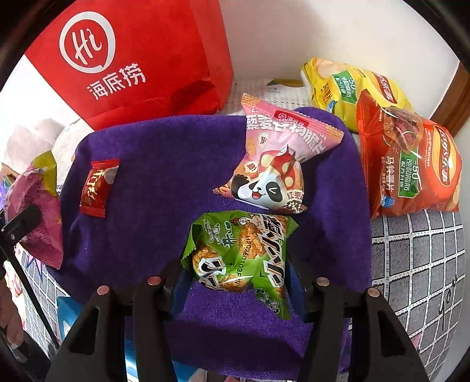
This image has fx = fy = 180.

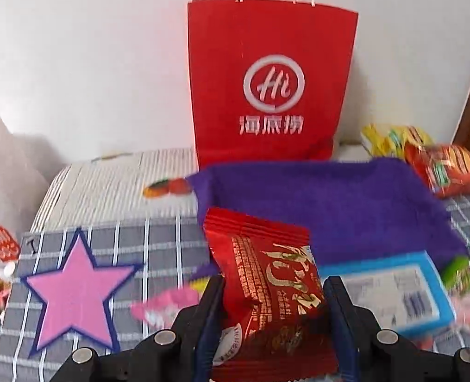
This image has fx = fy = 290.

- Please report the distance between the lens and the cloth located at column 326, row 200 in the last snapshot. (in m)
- approx. 0.406 meters
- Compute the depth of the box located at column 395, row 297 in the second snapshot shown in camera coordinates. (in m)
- approx. 0.219 meters
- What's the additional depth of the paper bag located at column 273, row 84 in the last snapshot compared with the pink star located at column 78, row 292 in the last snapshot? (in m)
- approx. 0.077 meters
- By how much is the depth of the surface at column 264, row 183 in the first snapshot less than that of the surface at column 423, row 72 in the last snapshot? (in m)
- 0.375 meters
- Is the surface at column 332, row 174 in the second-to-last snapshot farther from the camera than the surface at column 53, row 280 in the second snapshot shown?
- no
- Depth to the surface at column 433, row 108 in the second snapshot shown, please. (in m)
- approx. 0.556 meters
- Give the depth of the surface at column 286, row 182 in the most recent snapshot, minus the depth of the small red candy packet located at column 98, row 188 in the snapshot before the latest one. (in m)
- 0.263 meters
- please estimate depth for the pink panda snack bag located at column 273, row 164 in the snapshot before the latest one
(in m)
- approx. 0.115 meters
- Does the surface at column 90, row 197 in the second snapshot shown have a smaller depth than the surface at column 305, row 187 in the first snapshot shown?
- no
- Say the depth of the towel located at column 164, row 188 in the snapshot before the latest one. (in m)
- approx. 0.169 meters
